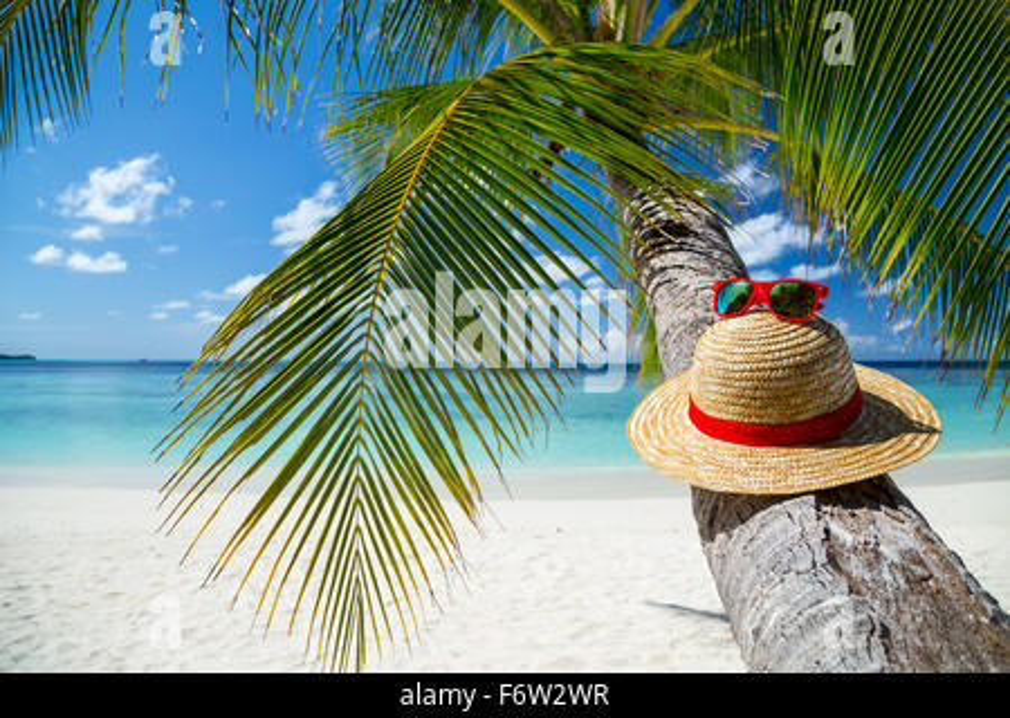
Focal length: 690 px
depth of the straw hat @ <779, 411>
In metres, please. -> 0.794 metres.
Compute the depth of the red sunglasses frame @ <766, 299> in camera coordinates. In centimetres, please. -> 86.6 centimetres.
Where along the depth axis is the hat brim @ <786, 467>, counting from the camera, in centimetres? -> 75.8 centimetres.
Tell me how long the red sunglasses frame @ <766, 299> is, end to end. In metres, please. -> 0.148 metres.
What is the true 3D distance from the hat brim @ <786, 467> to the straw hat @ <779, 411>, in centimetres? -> 7.0 centimetres.
